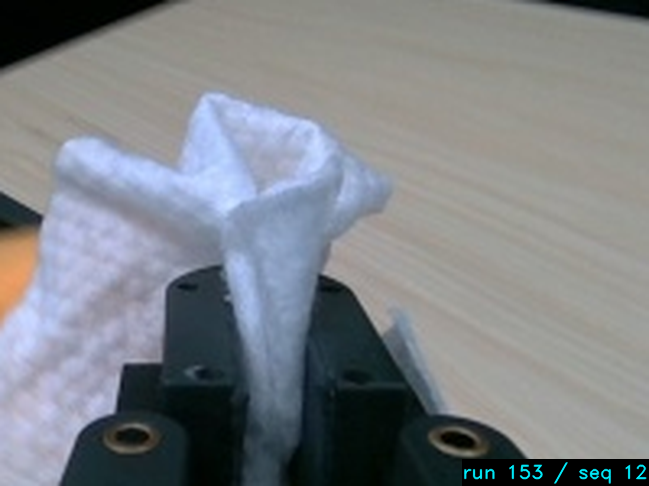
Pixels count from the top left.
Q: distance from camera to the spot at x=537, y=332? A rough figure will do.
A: 28 centimetres.
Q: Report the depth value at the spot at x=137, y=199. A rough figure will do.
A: 11 centimetres.
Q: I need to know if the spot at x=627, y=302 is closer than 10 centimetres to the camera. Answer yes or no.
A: No.
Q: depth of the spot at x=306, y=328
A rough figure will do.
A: 9 centimetres.
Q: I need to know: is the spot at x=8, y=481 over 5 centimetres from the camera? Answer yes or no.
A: Yes.
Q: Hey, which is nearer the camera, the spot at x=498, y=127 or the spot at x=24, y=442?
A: The spot at x=24, y=442.
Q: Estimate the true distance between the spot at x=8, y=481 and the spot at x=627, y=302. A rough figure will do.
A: 25 centimetres.
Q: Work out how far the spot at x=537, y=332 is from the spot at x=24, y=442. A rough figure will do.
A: 21 centimetres.
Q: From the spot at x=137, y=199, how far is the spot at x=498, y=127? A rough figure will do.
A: 32 centimetres.
